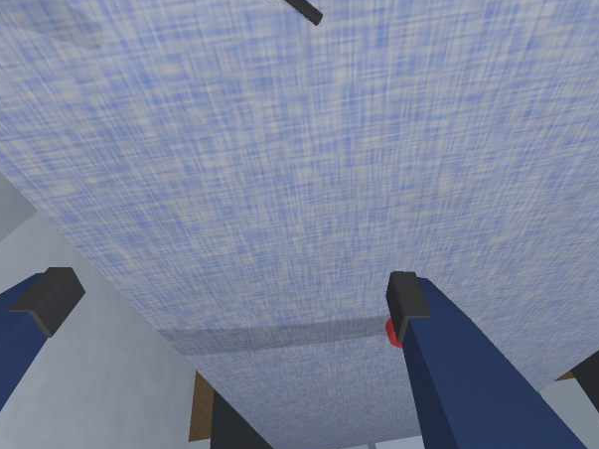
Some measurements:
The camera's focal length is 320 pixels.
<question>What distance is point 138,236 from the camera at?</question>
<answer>0.245 m</answer>
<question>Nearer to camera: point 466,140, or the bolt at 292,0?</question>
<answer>the bolt at 292,0</answer>
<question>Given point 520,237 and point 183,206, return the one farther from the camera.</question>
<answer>point 520,237</answer>
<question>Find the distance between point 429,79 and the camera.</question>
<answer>0.181 m</answer>
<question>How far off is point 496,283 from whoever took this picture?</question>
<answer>0.364 m</answer>
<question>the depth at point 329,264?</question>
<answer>0.300 m</answer>
